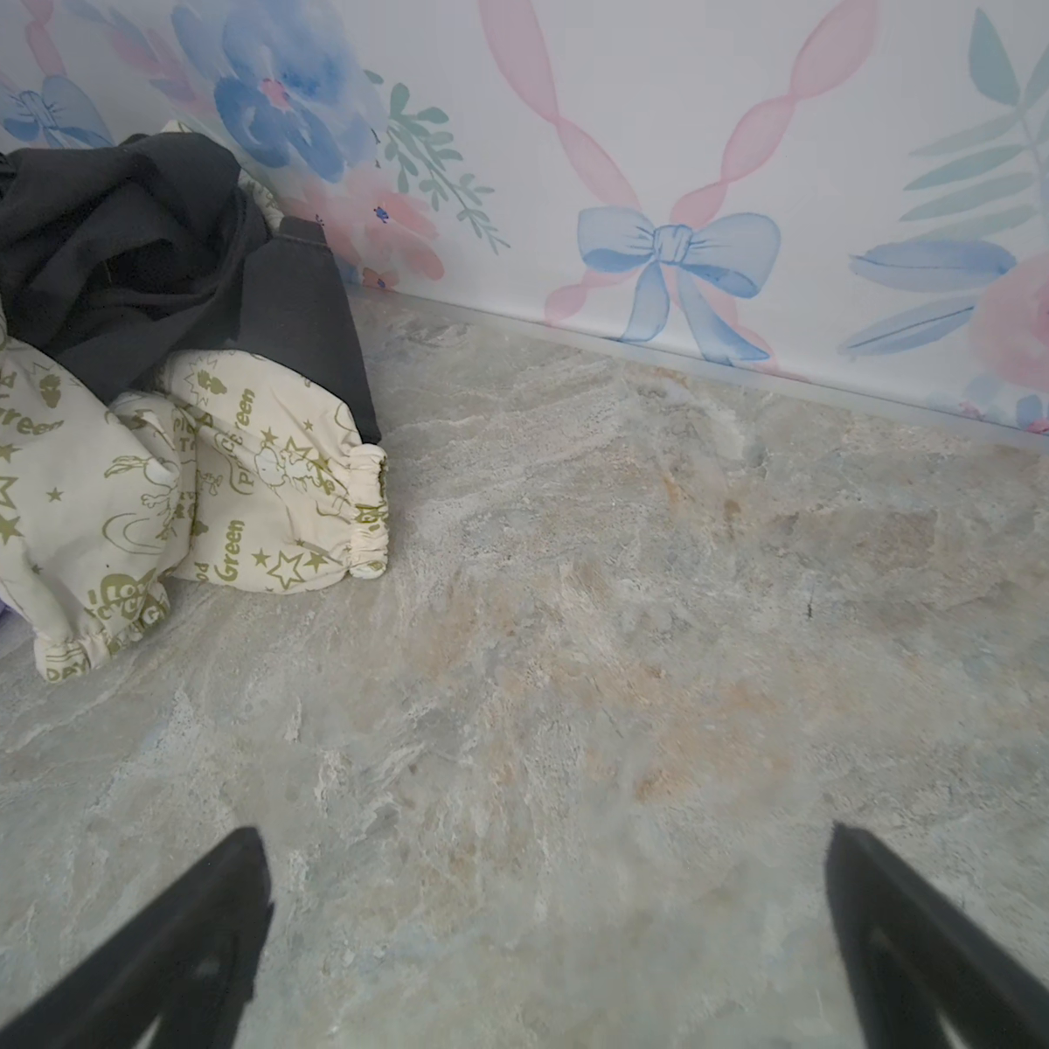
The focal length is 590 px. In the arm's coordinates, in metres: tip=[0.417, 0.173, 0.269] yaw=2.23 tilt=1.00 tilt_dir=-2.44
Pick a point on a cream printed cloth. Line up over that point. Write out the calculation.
Cream printed cloth: pixel (218, 478)
Going straight down, the gripper lands at: (570, 883)
Error right in the image ≈ -0.227 m
Error up in the image ≈ 0.219 m
Image right, in the arm's axes = (cos(yaw), sin(yaw)) = (cos(2.23), sin(2.23)) = (-0.612, 0.790)
Image up, in the arm's axes = (-sin(yaw), cos(yaw)) = (-0.790, -0.612)
Move = error right * image right + error up * image up = -0.227 * (-0.612, 0.790) + 0.219 * (-0.790, -0.612) = (-0.034, -0.313) m
New position = tip + move = (0.417, 0.173) + (-0.034, -0.313) = (0.383, -0.140) m
Distance to move = sqrt((-0.034)^2 + (-0.313)^2) = 0.315 m
Lined up to begin with (within 0.02 m)? 0.315 >= 0.02, so no
